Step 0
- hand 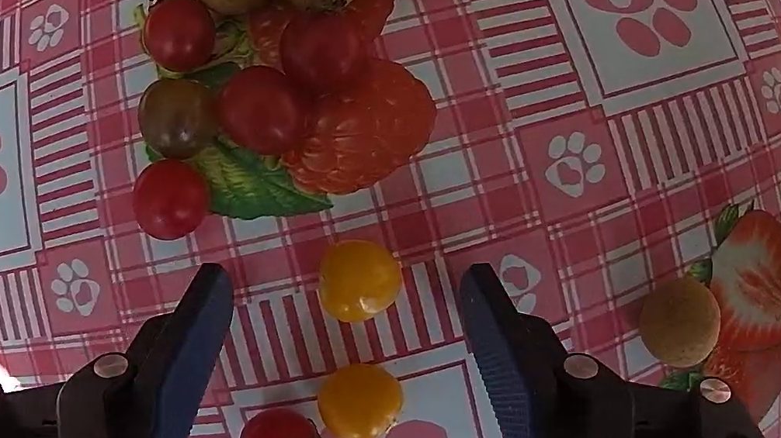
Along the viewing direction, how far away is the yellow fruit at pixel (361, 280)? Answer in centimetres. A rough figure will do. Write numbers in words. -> eleven centimetres
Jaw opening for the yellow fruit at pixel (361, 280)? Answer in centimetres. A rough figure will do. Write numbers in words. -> two centimetres
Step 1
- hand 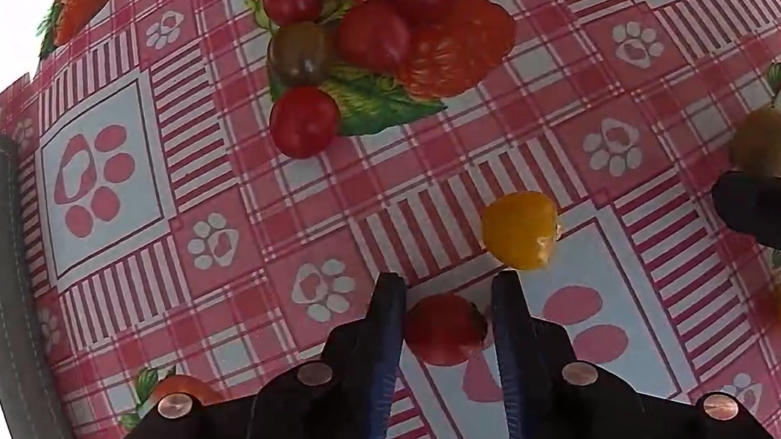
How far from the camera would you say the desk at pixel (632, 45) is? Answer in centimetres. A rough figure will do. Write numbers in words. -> fifteen centimetres
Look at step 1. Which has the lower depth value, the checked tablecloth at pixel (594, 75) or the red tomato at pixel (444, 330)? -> the red tomato
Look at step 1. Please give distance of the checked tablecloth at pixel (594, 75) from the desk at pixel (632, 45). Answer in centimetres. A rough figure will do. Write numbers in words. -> two centimetres
